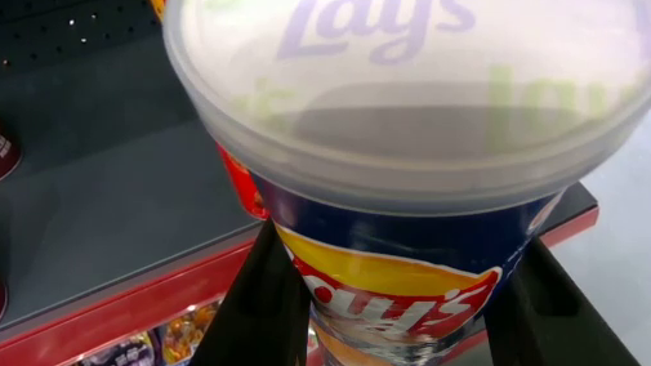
From where the picture was taken, the point at (172, 352) is about 665 mm away.
The distance from the camera to the point at (616, 181) is 1344 mm.
The distance from the camera to the point at (21, 40) is 457 mm.
